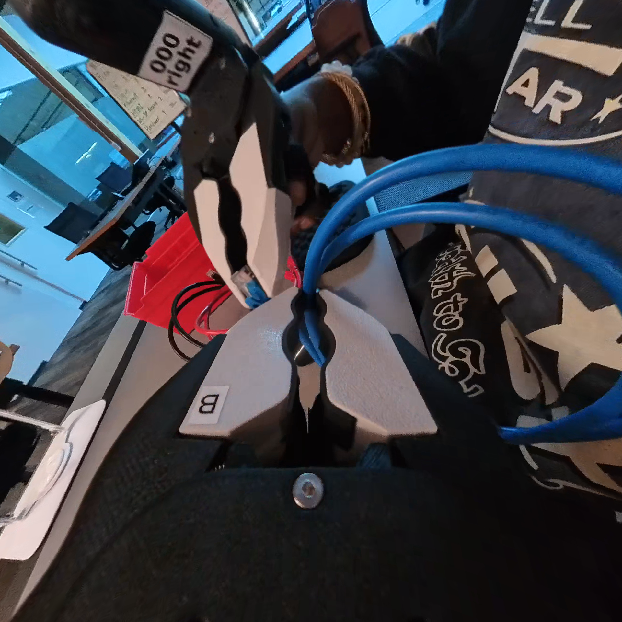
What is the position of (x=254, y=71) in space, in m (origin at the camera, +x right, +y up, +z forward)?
(-0.031, 0.131, 0.143)

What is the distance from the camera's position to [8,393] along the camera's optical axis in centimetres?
131.3

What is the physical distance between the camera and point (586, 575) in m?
0.119

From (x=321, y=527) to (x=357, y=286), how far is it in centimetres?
28.0

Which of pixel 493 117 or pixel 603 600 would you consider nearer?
pixel 603 600

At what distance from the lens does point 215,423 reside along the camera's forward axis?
0.065 meters

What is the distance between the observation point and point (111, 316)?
3.289 metres

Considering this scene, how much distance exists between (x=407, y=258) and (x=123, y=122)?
6.479 m

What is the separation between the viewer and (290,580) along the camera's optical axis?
3.9 centimetres

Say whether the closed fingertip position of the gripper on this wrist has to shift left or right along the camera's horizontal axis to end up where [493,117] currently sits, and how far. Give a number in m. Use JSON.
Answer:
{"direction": "right", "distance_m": 0.122}

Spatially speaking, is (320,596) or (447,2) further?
(447,2)

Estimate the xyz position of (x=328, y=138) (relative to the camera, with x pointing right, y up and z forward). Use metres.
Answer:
(0.014, 0.141, 0.213)

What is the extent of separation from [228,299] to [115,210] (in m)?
2.433

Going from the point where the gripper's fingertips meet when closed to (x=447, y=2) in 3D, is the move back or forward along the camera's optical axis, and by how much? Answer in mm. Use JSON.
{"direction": "forward", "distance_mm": 94}

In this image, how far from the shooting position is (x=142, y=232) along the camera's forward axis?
107.30 inches

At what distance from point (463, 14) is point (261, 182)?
259 mm

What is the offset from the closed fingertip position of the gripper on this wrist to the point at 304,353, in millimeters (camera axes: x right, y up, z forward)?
(-6, -56, 140)

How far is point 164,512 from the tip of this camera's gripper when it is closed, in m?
0.110

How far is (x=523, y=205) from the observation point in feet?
0.475

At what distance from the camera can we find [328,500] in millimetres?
48

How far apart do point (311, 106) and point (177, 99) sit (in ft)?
4.834

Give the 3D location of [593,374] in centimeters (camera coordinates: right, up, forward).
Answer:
(11.7, -2.6, 10.8)

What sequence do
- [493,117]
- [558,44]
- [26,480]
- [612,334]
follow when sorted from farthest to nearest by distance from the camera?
[26,480] > [493,117] > [558,44] > [612,334]

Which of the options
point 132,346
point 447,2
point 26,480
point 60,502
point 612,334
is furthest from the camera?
point 26,480

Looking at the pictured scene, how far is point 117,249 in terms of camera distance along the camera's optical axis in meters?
2.305

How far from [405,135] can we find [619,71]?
6.63 inches

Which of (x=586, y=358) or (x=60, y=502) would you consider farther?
(x=60, y=502)
